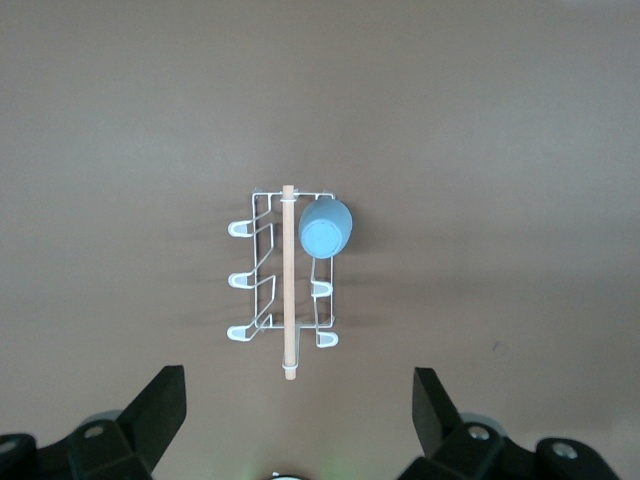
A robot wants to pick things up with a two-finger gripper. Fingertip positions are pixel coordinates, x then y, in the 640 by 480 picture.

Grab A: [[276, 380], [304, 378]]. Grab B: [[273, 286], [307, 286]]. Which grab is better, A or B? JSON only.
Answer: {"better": "B", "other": "slips"}

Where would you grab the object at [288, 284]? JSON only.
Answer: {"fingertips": [[278, 281], [302, 281]]}

